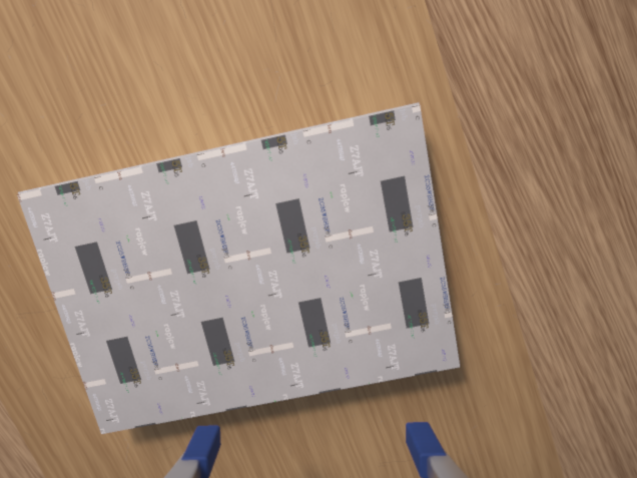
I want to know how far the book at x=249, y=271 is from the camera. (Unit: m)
0.196
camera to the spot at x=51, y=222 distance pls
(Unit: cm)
19.0
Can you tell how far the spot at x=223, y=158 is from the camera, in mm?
186
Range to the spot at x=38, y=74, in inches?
7.7
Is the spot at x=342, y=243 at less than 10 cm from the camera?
No.
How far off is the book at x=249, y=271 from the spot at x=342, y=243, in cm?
4.8
